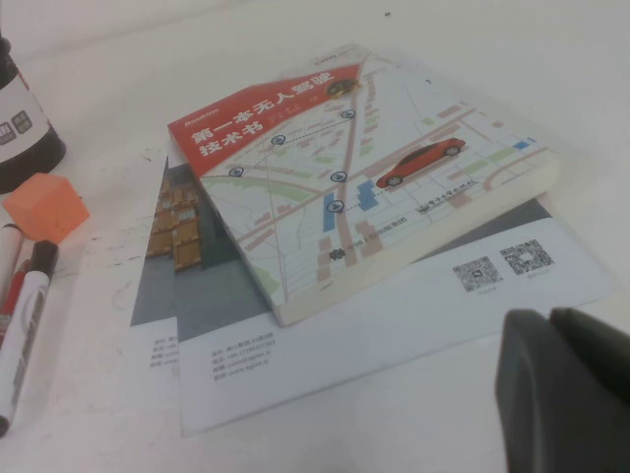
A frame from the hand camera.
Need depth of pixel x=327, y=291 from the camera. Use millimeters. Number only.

314

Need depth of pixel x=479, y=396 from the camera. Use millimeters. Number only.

260

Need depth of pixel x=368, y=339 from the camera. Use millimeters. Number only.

298

